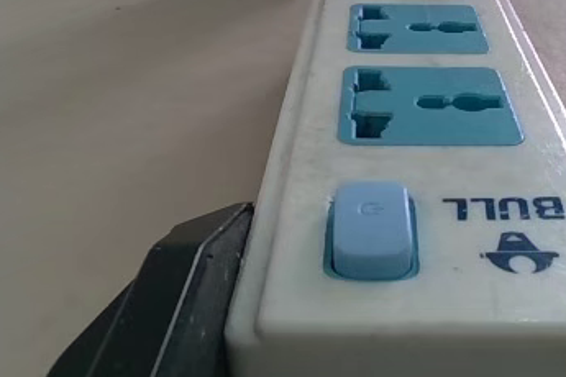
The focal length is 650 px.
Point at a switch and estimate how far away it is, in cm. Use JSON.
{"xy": [373, 231], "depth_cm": 8.8}
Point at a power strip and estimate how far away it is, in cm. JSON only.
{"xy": [445, 290], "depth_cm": 8.4}
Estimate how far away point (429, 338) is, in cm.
7.9
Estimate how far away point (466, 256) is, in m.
0.090
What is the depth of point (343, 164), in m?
0.108
